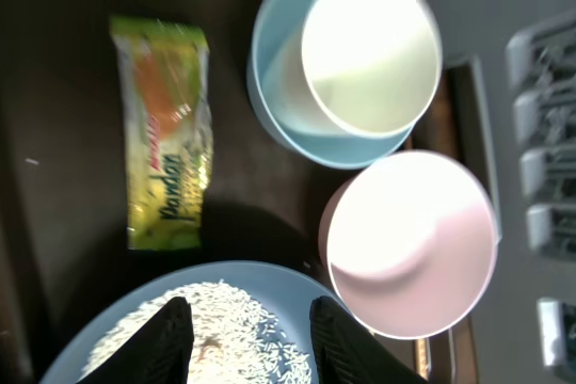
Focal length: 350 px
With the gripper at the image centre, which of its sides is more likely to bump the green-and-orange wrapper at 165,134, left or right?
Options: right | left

left

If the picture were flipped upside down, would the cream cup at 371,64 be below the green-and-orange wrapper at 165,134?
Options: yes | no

yes

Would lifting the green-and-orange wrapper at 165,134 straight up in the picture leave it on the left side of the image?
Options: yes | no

yes

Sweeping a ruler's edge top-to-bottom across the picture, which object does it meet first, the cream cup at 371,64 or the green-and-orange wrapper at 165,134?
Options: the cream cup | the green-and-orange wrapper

the cream cup

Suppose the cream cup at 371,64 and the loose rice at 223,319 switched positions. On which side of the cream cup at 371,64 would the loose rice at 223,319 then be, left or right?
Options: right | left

right

